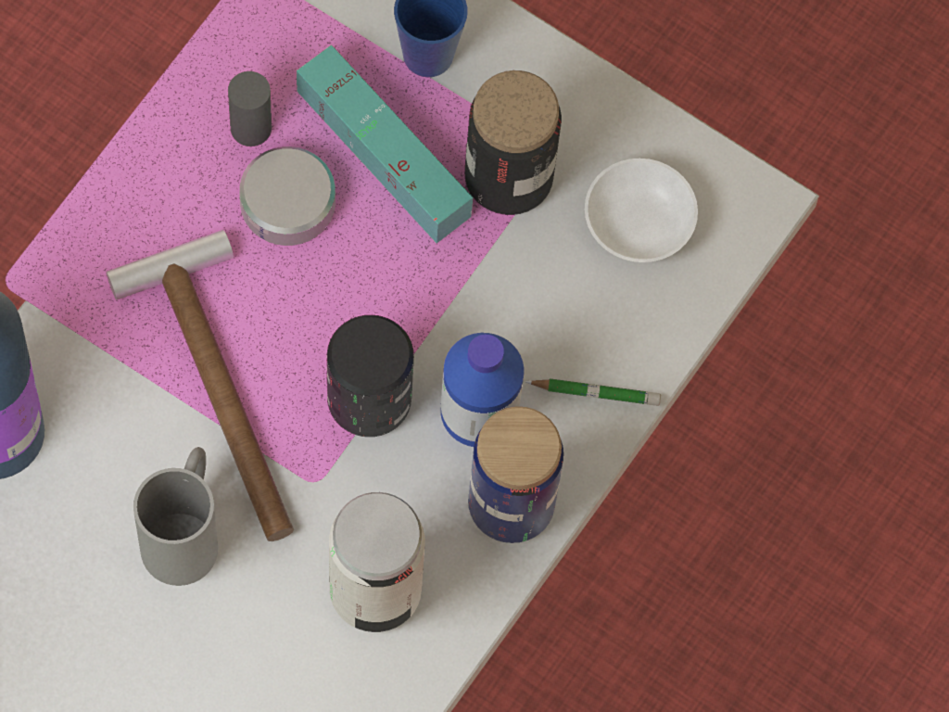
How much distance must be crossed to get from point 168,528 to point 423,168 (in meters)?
0.393

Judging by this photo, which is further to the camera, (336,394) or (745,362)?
(745,362)

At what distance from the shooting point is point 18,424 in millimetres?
2952

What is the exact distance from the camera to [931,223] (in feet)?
13.327

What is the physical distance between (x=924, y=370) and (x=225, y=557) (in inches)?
48.04

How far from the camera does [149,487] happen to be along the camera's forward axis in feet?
9.659

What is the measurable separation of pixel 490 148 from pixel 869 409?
3.481ft

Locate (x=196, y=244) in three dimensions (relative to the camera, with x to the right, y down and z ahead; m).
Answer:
(-0.245, -0.099, 3.103)

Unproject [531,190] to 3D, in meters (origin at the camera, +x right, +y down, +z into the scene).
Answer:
(0.050, -0.146, 3.106)

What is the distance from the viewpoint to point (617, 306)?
123.05 inches

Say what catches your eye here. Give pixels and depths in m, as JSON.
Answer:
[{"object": "bottle", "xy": [479, 383], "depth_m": 2.966}, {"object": "can", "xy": [370, 375], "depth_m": 2.974}]

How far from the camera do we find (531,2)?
4.148 m

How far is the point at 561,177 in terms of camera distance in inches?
124.78

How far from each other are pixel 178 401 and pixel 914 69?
136.4 cm

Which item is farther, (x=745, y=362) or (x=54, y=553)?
(x=745, y=362)

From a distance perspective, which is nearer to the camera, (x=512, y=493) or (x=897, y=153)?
(x=512, y=493)

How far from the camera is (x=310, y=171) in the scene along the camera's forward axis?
3.123 m

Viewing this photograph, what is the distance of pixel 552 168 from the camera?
3.107m
